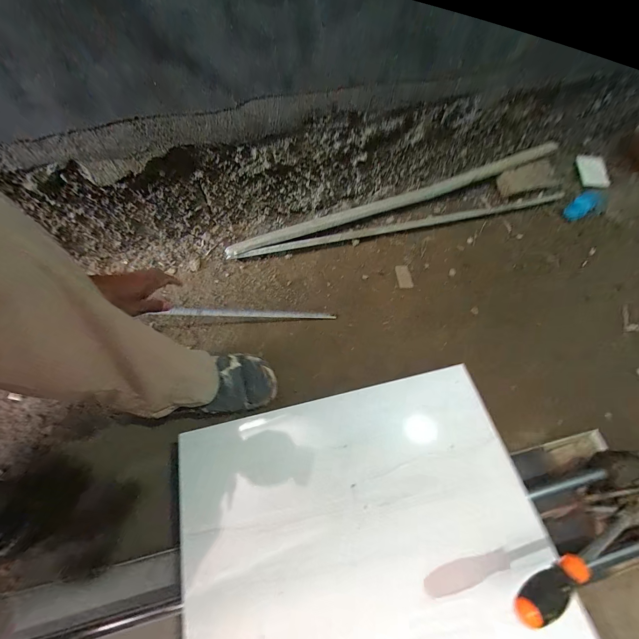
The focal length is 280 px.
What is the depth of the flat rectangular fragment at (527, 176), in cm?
90.1
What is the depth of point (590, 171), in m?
0.917
